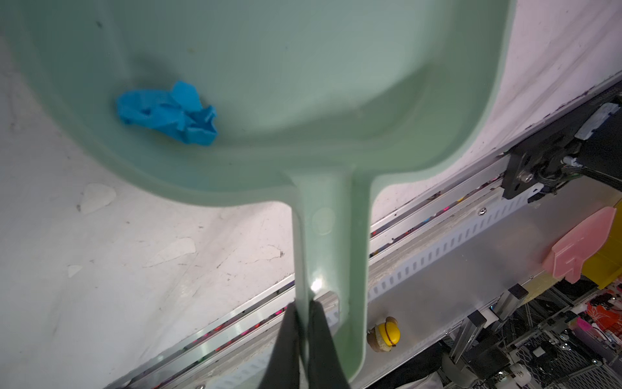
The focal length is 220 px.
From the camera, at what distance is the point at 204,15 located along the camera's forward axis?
0.241 feet

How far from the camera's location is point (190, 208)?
119 millimetres

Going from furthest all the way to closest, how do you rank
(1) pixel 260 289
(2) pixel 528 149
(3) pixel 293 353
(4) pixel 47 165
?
(2) pixel 528 149, (1) pixel 260 289, (4) pixel 47 165, (3) pixel 293 353

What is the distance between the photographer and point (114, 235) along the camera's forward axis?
112 millimetres

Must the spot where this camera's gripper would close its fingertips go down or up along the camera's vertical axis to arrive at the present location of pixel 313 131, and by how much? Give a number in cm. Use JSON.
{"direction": "up", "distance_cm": 7.6}

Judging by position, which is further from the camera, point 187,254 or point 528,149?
point 528,149

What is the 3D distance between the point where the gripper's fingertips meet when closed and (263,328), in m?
0.156

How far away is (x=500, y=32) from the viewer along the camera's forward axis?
79 millimetres

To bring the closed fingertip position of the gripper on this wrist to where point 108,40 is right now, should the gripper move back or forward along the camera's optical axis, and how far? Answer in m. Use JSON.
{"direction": "back", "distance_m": 0.028}

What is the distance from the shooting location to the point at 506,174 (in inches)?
9.01

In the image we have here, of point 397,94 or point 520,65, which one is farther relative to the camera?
point 520,65

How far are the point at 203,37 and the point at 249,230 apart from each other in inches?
3.90

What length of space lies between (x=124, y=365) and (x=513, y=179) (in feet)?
1.266

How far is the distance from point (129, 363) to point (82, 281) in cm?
9.5

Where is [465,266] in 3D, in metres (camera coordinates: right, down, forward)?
(0.246, 0.108, 0.334)

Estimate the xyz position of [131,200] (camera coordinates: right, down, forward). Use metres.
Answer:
(-0.084, 0.004, 0.106)

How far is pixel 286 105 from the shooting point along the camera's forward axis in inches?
3.67

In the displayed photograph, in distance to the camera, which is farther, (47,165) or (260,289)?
(260,289)

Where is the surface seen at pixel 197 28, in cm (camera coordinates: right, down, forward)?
(-3.6, -5.2, 7.4)

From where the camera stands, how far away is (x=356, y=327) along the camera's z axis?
0.092 meters

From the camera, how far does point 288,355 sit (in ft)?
0.212

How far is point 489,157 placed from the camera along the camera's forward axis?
0.200 meters

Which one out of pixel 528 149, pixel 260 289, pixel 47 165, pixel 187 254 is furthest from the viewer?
pixel 528 149

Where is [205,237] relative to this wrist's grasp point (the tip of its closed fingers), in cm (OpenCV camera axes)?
(-6.0, -2.5, 3.9)

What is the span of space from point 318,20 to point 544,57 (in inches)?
7.21

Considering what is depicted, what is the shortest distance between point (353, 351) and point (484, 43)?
0.126 metres

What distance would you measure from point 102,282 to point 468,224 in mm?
335
